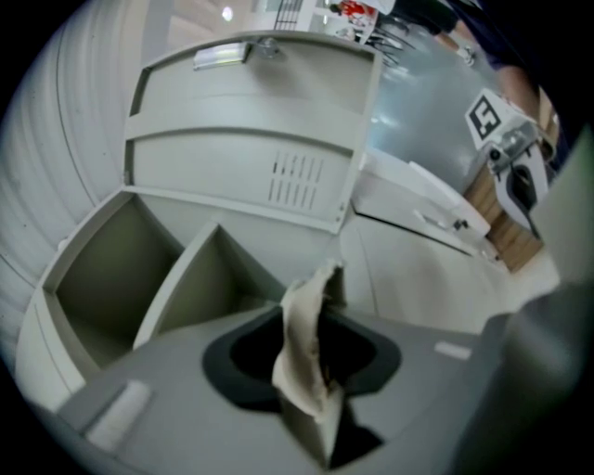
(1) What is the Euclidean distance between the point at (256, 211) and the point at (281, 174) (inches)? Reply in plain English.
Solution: Straight-line distance, the point at (256, 211) to the point at (281, 174): 2.2 inches.
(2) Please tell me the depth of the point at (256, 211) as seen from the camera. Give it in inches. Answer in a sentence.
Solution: The camera is separated from the point at (256, 211) by 6.7 inches.
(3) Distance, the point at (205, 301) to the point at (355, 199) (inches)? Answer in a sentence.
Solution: The Euclidean distance from the point at (205, 301) to the point at (355, 199) measures 12.4 inches.
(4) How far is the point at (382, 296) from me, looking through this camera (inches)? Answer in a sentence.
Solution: Measured from the camera, the point at (382, 296) is 4.7 inches away.
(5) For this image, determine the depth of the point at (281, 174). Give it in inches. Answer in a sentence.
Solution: The image puts the point at (281, 174) at a depth of 6.5 inches.
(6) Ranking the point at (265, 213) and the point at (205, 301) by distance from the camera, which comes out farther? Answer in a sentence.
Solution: Of the point at (265, 213) and the point at (205, 301), the more remote from the camera is the point at (205, 301).
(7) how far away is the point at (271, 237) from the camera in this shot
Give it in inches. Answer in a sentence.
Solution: The camera is separated from the point at (271, 237) by 9.3 inches.
